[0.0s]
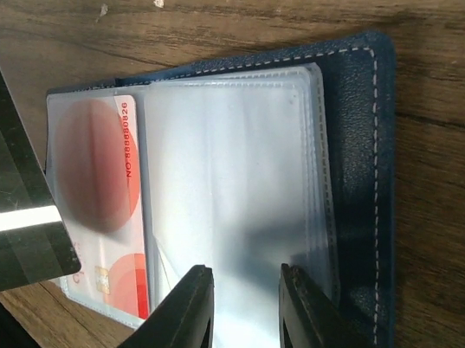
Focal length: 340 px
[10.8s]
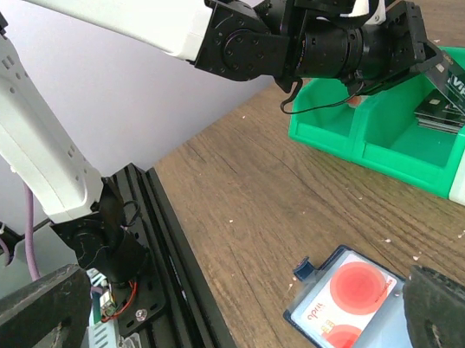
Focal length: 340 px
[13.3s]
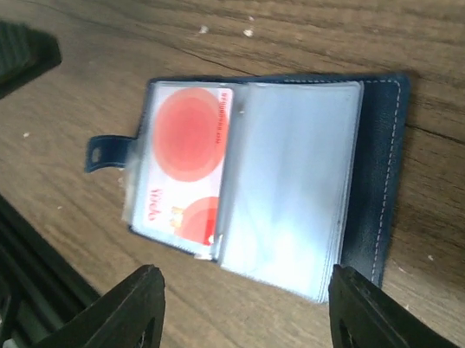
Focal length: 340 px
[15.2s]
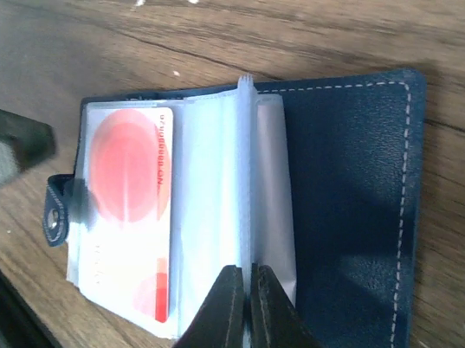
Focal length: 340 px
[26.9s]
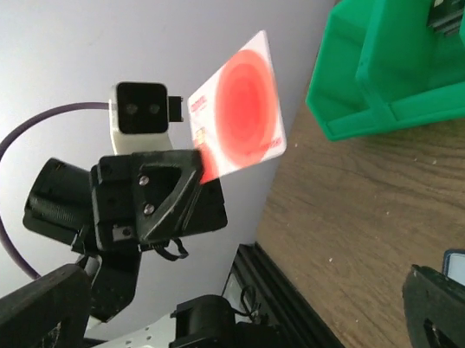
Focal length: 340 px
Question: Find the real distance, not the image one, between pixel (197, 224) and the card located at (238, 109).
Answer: approximately 12.5 cm

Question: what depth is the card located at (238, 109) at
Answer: approximately 16.1 cm

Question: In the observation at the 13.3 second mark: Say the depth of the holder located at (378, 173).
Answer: approximately 13.8 cm

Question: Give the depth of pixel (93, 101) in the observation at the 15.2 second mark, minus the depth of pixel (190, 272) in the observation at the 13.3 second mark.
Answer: -3.2 cm

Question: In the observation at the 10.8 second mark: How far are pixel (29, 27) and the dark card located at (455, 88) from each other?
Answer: approximately 64.5 cm

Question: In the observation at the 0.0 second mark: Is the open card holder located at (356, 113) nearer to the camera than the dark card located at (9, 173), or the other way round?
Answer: the open card holder

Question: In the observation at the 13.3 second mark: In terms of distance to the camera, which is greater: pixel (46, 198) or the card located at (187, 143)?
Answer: pixel (46, 198)

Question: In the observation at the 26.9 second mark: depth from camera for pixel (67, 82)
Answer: approximately 63.6 cm

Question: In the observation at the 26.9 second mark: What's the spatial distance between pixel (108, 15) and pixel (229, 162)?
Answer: approximately 59.4 cm

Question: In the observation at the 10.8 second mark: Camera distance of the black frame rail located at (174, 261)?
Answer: approximately 48.5 cm

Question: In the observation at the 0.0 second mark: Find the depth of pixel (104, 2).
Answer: approximately 13.7 cm

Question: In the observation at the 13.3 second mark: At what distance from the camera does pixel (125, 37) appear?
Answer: approximately 24.4 cm

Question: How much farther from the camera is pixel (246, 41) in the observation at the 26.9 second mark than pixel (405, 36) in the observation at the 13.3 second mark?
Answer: 55.8 cm

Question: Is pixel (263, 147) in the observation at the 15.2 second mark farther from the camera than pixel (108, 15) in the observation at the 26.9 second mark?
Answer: no

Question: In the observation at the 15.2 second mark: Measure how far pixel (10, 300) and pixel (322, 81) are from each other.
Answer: approximately 26.7 cm

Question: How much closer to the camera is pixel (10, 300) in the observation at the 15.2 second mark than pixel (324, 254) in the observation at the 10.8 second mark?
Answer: 13.4 cm

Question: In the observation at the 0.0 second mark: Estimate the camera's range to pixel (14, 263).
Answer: approximately 11.7 cm

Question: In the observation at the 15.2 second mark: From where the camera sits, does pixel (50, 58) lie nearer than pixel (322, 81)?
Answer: no

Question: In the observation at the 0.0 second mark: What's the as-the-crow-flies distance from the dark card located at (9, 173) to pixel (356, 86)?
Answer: approximately 10.8 cm

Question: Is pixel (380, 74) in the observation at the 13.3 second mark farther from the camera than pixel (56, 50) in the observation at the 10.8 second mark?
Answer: no

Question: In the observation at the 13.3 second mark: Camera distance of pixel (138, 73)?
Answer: approximately 23.5 cm

